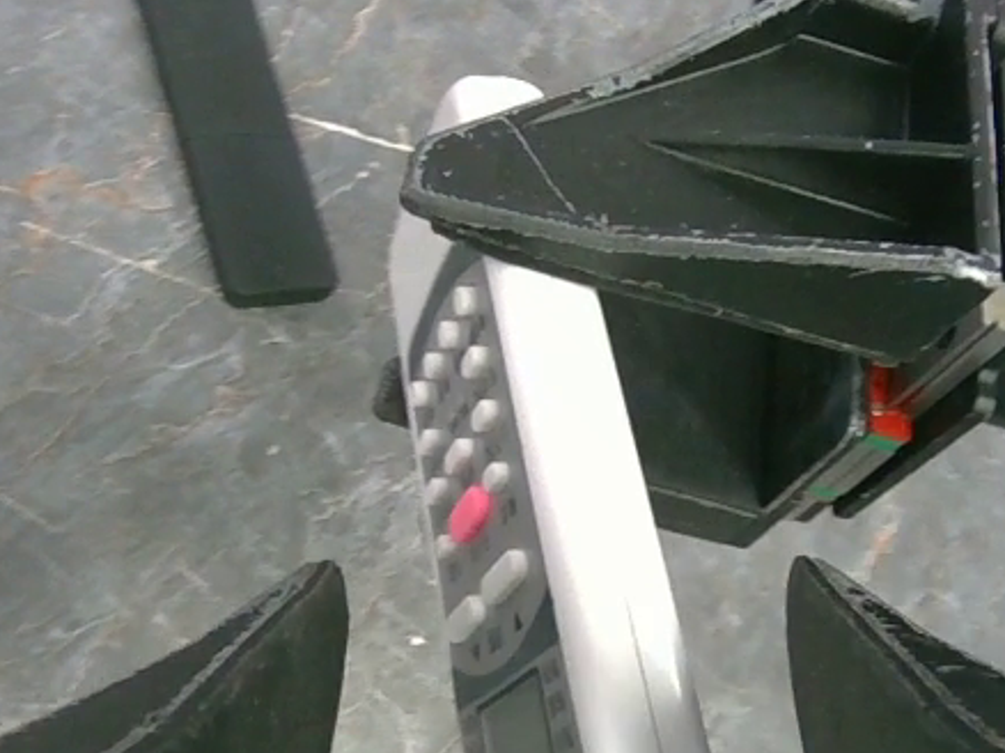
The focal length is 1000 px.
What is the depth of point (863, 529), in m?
0.456
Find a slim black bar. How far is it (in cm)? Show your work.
Pixel: (226, 95)
Edges: (170, 119), (278, 86)
Span in the image = √((278 − 170)² + (119 − 86)²) = 113 px
Actual span ≈ 3.9 cm
Distance from the camera = focal length × actual span ÷ span in the image = 1000 × 3.9 ÷ 113 = 34.5 cm
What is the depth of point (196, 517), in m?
0.293
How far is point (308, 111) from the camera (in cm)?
35.8
